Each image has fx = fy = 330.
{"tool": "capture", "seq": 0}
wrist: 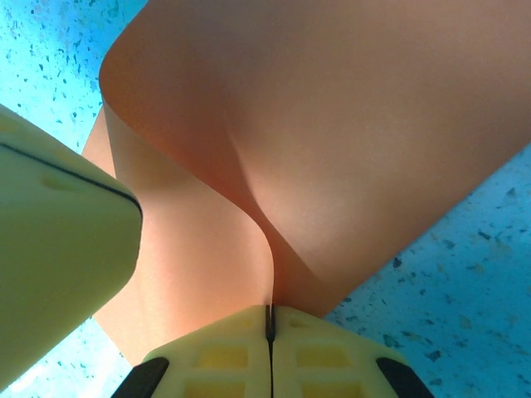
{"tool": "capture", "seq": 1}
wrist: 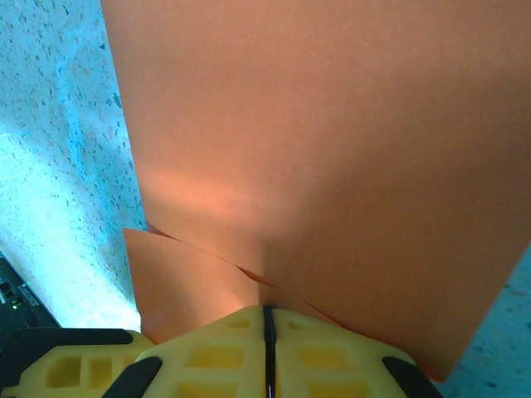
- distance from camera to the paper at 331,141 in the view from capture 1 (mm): 61
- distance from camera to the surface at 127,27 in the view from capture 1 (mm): 87
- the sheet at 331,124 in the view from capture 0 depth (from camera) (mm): 76
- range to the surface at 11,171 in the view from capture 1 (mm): 229
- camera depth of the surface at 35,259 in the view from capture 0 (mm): 38
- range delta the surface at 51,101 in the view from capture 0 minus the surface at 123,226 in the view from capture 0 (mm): 68
